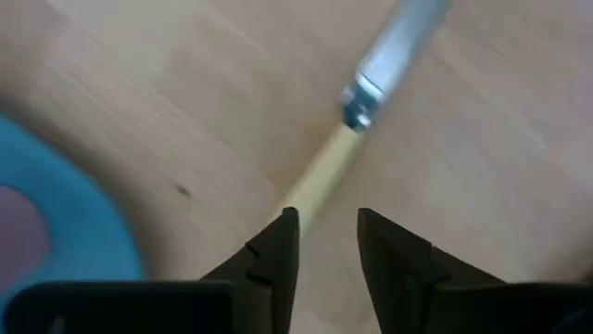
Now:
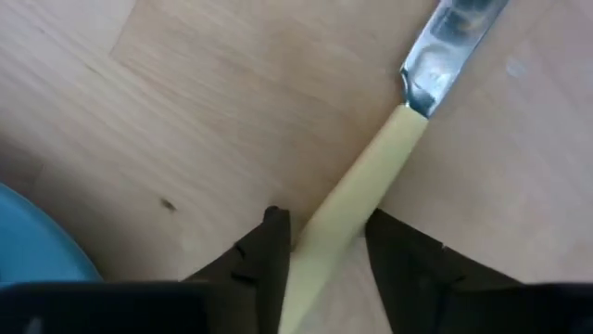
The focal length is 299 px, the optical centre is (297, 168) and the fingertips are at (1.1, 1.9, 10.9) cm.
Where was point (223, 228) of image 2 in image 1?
[221, 209]
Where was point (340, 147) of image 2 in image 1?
[302, 151]
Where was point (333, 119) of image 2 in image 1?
[297, 133]
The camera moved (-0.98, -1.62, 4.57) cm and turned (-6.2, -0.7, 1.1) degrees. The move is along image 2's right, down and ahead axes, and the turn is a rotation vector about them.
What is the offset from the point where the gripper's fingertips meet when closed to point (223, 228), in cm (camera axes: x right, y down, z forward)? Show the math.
Same point in image 1: (221, 209)
Lens distortion: small
Without the rotation = (221, 209) rotated by (6.2, 0.7, -1.1) degrees = (226, 178)
Parallax in y = 178 - 228 = -50 px
Pixels from centre = 178 - 168 = 10 px
Depth = (focal length * move down - pixels from centre * move ahead) / parallax = (299 * (-1.62) - 10 * 4.57) / (-50) = (-484.38 - 45.7) / (-50) = -530.08 / (-50) = 10.6 cm
Right of the camera = (x - centre x) * depth / focal length = (223 - 297) * 10.6 / 299 = -2.6 cm
Down from the camera = (y - centre y) * depth / focal length = (228 - 168) * 10.6 / 299 = 2.1 cm
From the fingertips = (right, down, depth) - fingertips = (-2.6, 2.1, 10.6) - (1.1, 1.9, 10.9) = (-3.7, 0.2, -0.3) cm
Between the fingers? maybe
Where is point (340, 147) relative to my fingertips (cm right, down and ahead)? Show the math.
Same point in image 1: (302, 151)
Lens distortion: small
Without the rotation = (302, 151) rotated by (6.2, 0.7, -1.1) degrees = (305, 118)
Parallax in x = 305 - 340 = -35 px
Pixels from centre = 305 - 297 = 8 px
Depth = (focal length * move right - pixels from centre * move ahead) / parallax = (299 * (-0.98) - 8 * 4.57) / (-35) = (-293.02 - 36.56) / (-35) = -329.58 / (-35) = 9.4 cm
Right of the camera = (x - centre x) * depth / focal length = (340 - 297) * 9.4 / 299 = 1.4 cm
Down from the camera = (y - centre y) * depth / focal length = (147 - 168) * 9.4 / 299 = -0.7 cm
From the fingertips = (right, down, depth) - fingertips = (1.4, -0.7, 9.4) - (1.1, 1.9, 10.9) = (0.3, -2.6, -1.5) cm
Between the fingers? no
